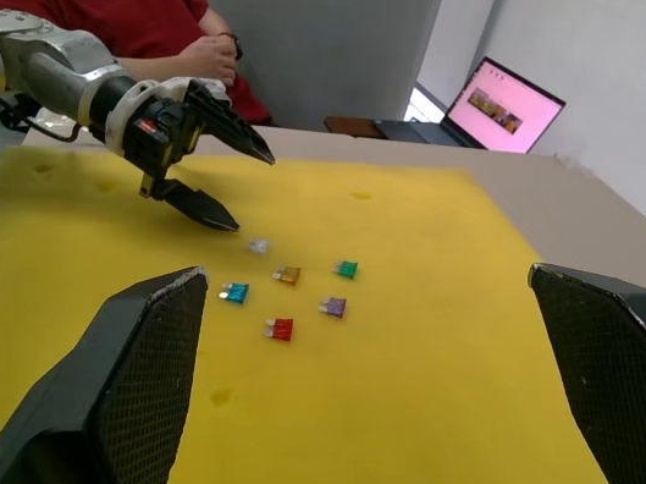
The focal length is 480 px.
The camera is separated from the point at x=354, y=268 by 15.7 in.
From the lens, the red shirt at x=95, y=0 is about 35.3 in away.
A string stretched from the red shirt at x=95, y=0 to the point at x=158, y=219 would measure 28.2 in.
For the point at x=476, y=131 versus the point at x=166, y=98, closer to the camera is the point at x=166, y=98.
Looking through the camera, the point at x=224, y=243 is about 15.5 in away.
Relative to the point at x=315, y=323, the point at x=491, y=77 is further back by 39.7 in.
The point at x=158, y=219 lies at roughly 15.9 in from the camera.
